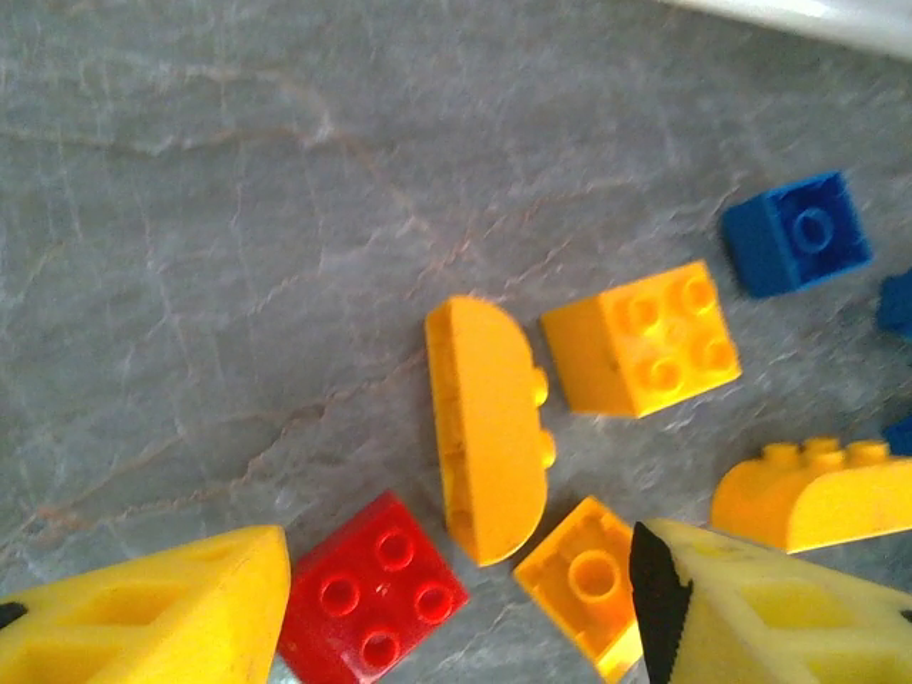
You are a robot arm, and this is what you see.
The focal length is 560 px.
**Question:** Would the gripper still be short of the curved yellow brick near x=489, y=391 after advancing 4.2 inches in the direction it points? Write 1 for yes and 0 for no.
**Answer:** 0

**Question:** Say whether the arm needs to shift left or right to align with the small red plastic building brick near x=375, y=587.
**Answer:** Left, I think.

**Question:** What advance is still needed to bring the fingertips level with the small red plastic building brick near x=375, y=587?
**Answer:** About 2.5 centimeters along the axis.

